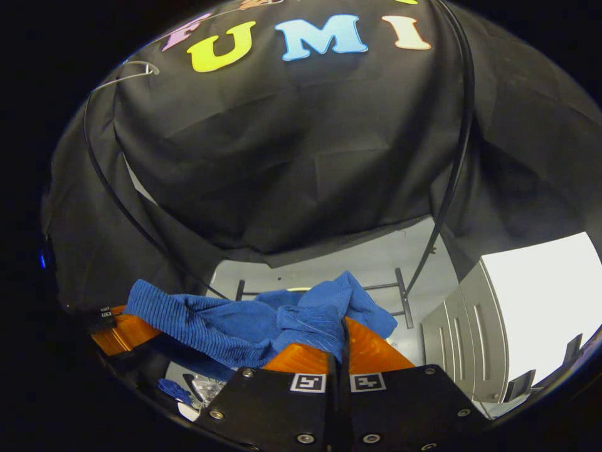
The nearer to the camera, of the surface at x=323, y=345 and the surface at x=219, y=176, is the surface at x=323, y=345.
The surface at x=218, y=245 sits 105.8 cm from the camera.
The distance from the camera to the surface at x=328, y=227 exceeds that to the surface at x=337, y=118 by 35.4 cm.
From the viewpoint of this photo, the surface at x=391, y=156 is 75.5 cm away.
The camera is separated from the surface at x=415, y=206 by 96.3 cm.
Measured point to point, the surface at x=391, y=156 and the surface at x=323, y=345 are 86.4 cm apart.
